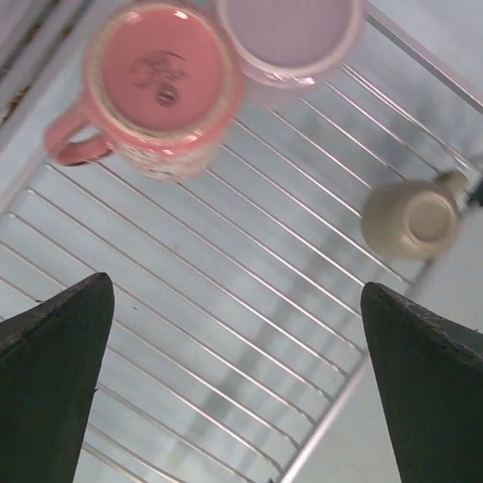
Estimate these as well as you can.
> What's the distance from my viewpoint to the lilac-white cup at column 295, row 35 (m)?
0.269 metres.
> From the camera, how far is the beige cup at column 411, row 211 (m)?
0.313 metres.
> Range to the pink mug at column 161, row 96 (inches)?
9.0 inches.
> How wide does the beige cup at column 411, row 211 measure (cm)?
7.1 centimetres.
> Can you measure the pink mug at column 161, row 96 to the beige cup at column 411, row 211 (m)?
0.194 metres.
